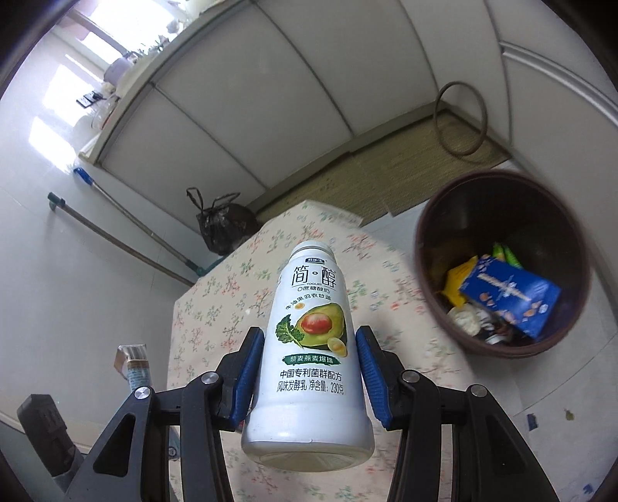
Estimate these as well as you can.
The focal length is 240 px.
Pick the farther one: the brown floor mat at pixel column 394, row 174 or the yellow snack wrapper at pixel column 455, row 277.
the brown floor mat
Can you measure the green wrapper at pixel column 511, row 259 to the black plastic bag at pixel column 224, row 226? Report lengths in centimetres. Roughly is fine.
83 cm
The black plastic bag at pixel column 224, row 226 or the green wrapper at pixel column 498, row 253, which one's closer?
the green wrapper
